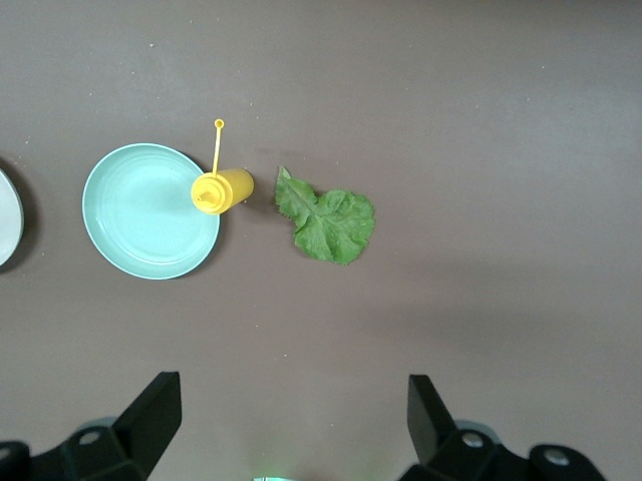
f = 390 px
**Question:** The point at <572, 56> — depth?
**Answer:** 53.2 cm

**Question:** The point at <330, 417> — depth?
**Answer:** 65.9 cm

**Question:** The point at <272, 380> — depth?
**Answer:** 64.4 cm

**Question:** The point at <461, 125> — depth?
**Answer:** 55.3 cm

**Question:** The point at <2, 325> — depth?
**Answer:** 62.3 cm

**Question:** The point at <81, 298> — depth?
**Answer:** 61.3 cm

